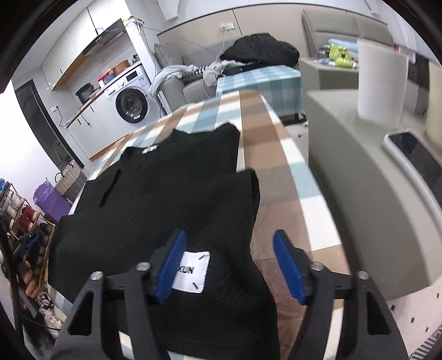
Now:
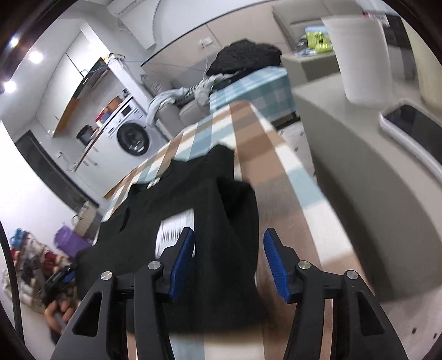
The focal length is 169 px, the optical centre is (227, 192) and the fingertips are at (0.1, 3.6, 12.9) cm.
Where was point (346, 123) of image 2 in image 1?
[353, 134]
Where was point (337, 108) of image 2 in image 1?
[348, 120]
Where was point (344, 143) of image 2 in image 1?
[347, 151]
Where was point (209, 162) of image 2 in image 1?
[215, 139]
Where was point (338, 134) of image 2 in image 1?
[343, 142]
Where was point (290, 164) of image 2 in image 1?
[293, 157]
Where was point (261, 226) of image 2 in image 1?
[260, 208]
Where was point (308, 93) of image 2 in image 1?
[322, 99]
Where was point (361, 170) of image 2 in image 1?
[357, 177]
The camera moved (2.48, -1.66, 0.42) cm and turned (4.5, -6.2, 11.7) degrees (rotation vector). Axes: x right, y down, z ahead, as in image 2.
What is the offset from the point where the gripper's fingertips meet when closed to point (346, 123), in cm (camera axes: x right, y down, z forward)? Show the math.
In image 1: (353, 134)
Lens distortion: too large to triangulate
Depth by eye ≈ 14.7 cm
Right of the camera ≈ 13.7 cm
Down from the camera ≈ -7.9 cm
From the fingertips = (right, down, depth) - fingertips = (13.7, -7.9, 14.7) - (0.1, 3.6, 12.9) = (13.6, -11.5, 1.8) cm
Between the fingers? no
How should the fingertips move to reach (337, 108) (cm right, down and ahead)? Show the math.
In image 1: (348, 120)
Lens distortion: too large to triangulate
Depth by eye ≈ 16.8 cm
Right of the camera ≈ 14.6 cm
Down from the camera ≈ -11.0 cm
From the fingertips = (right, down, depth) - fingertips = (14.6, -11.0, 16.8) - (0.1, 3.6, 12.9) = (14.5, -14.6, 3.9) cm
Between the fingers? no
